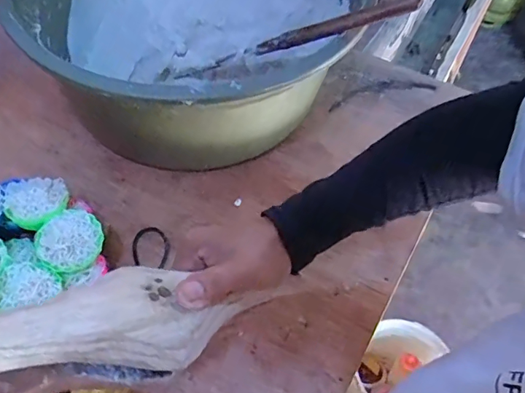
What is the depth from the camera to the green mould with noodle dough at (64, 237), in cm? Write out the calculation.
Edge pixels: (33, 242), (103, 241)
Actual span parallel to the image plane: about 6.7 cm
Apparent span = sqrt((103 - 33)^2 + (242 - 241)^2) = 70 px
Focal length: about 470 px
Depth = focal length * actual span / apparent span = 470 * 6.7 / 70 = 45.0 cm
